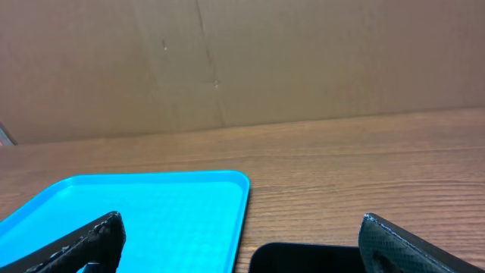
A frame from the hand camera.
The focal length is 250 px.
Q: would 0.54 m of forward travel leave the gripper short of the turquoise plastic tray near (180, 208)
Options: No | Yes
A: No
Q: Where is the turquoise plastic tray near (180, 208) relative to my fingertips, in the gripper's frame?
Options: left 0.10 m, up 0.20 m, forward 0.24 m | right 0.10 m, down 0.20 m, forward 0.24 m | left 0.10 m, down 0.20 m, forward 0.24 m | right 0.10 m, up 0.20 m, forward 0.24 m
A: left 0.10 m, down 0.20 m, forward 0.24 m
